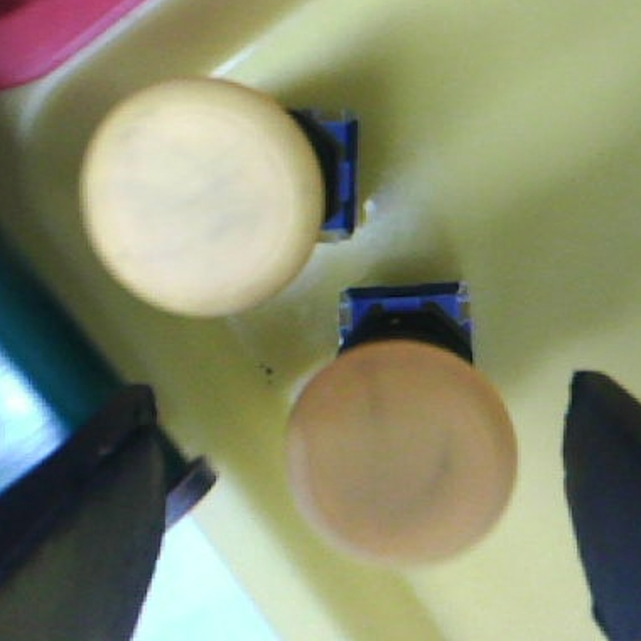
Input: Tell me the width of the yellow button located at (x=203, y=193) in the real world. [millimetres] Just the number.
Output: 39
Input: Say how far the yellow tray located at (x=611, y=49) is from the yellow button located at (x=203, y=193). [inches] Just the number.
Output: 4.5
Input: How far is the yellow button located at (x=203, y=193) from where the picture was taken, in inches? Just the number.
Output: 5.2
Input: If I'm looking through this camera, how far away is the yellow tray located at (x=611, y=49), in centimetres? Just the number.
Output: 19.9
